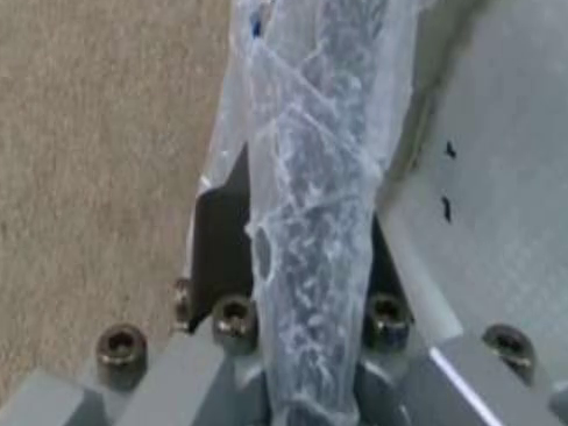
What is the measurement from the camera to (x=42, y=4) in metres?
0.366

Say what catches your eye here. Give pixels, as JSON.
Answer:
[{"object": "plastic bag", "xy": [317, 143]}]

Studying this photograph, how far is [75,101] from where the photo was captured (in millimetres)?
356

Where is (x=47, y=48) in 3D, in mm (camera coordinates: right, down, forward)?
(-158, -82, 360)

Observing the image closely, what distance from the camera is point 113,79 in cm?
36.2

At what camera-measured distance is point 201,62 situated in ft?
1.218

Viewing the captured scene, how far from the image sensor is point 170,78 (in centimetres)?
36.7

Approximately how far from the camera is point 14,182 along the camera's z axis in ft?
1.122

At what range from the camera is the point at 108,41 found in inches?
14.43

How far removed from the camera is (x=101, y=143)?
353 mm

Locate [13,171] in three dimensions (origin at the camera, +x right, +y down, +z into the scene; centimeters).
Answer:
(-17.2, -2.0, 34.3)
